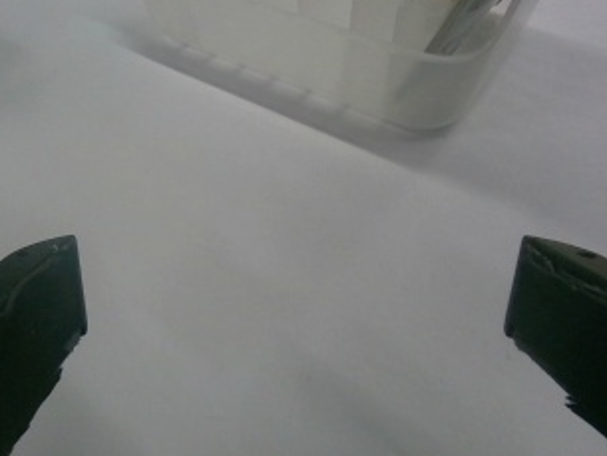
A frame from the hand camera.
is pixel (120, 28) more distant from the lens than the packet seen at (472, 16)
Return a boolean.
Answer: True
